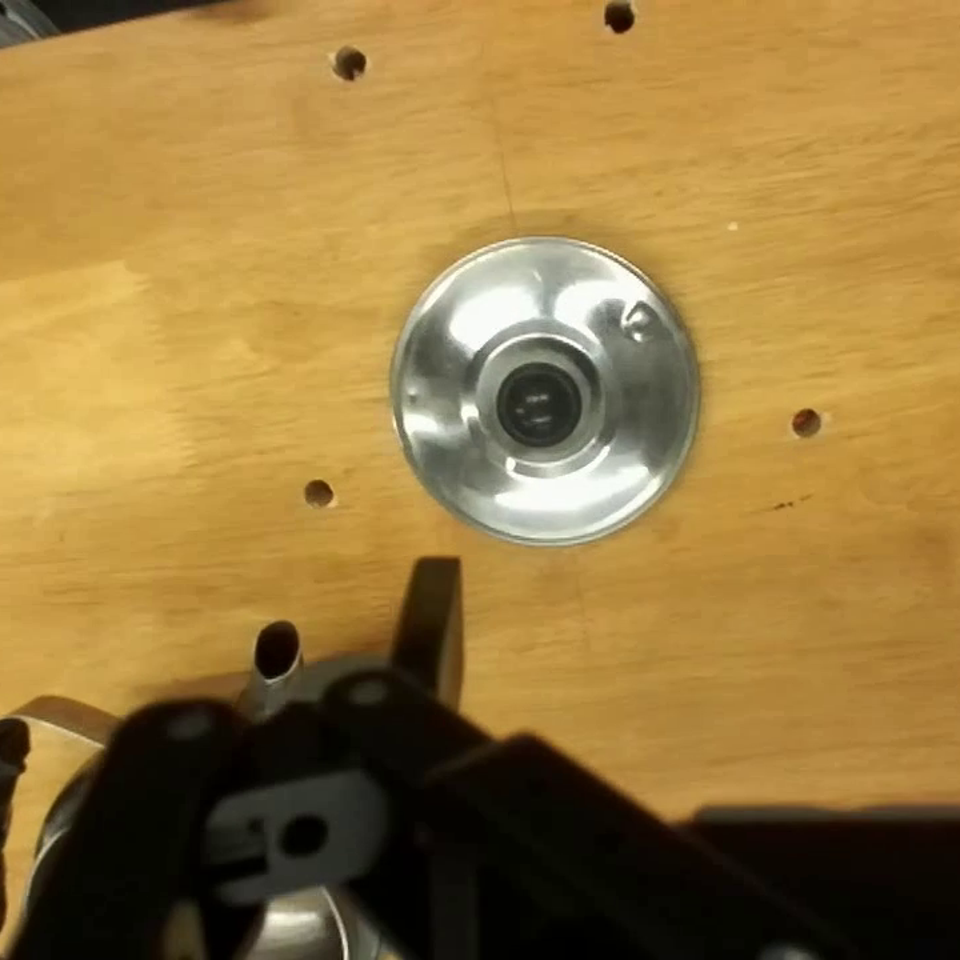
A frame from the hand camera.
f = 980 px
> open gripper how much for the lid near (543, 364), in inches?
3.6
